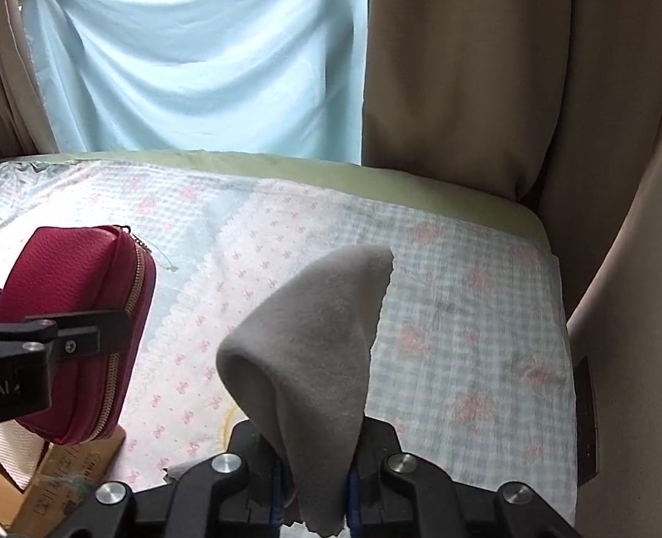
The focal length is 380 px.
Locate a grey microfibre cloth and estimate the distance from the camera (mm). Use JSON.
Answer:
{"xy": [314, 355], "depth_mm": 82}

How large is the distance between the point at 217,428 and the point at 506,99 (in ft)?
2.137

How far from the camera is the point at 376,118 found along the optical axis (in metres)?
0.718

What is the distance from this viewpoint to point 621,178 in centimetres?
52.0

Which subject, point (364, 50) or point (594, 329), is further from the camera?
point (364, 50)

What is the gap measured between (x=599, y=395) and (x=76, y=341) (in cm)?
73.8

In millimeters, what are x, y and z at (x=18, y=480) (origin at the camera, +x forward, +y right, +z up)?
(269, -361, -240)

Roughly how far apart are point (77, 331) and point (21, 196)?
3.281 feet

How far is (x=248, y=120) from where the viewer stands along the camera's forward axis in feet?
3.244

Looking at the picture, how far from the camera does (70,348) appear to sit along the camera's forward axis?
0.357ft

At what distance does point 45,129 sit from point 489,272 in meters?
1.445

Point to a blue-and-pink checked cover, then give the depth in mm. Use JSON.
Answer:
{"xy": [432, 305], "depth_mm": 480}

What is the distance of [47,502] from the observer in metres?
0.223

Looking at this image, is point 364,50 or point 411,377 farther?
point 364,50

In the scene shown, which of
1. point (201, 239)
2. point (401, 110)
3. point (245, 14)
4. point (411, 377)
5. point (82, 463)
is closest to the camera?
point (82, 463)

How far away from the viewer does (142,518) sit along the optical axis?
5.6 cm

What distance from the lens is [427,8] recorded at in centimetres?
51.3

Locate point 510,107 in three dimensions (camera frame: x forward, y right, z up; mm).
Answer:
(554, 309, 281)

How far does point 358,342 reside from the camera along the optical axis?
89 mm
